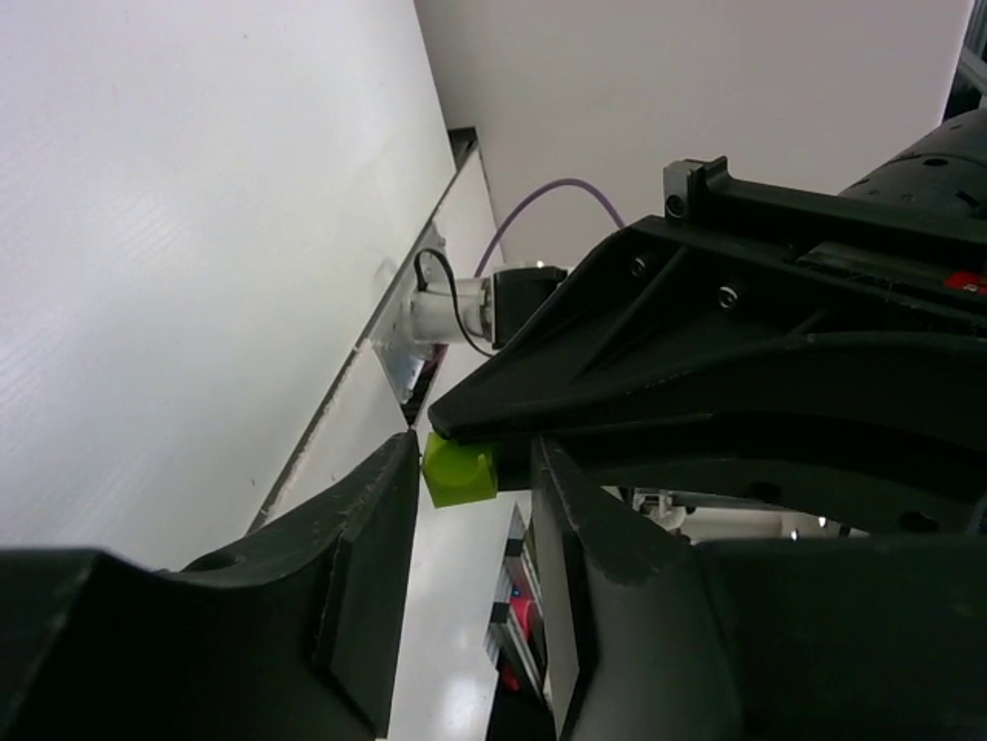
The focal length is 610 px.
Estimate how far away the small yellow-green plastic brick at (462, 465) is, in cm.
14.4
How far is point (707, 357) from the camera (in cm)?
13.2
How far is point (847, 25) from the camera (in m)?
0.644
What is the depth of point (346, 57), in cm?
50.7
